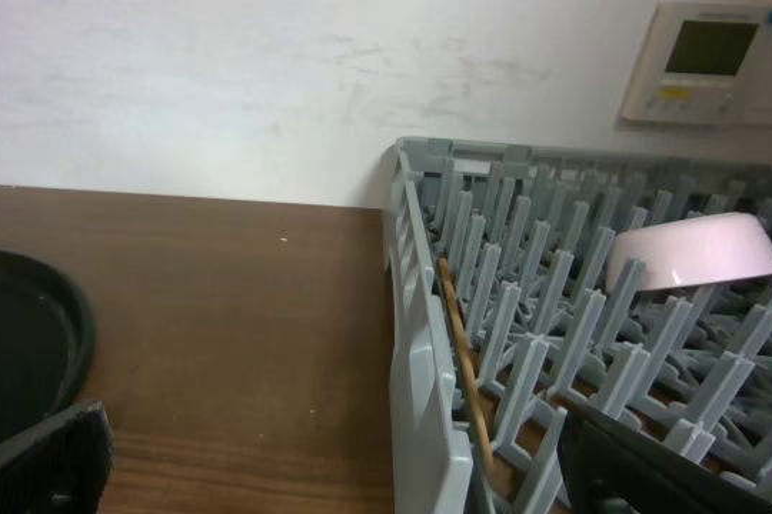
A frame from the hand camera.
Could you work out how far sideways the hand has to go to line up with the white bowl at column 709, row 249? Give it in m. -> right by 0.271 metres
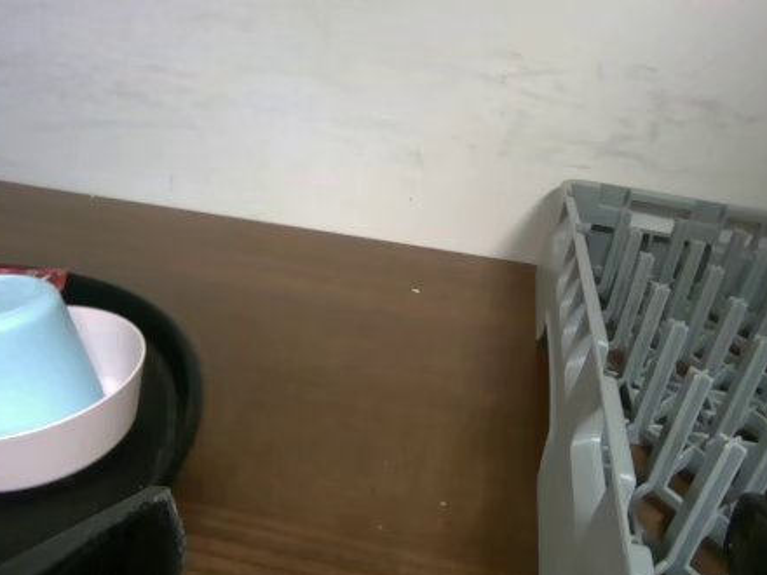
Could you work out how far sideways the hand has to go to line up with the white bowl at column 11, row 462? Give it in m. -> left by 0.207 metres
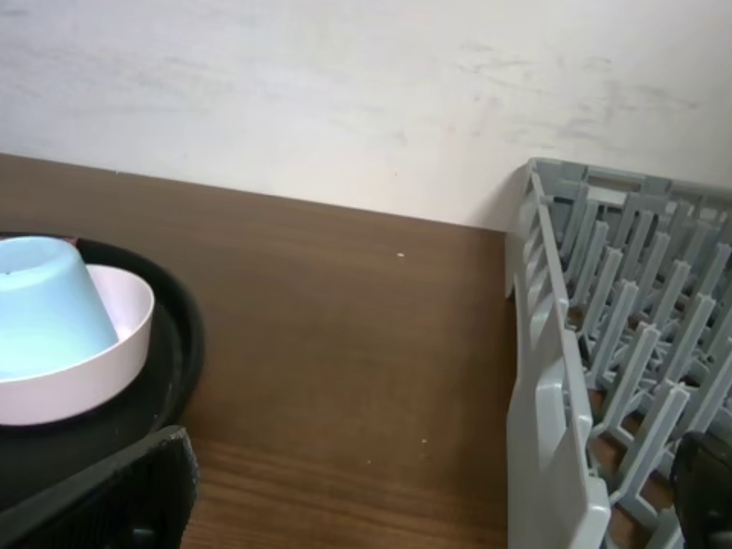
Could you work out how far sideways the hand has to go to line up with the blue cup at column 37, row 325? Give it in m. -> left by 0.207 metres
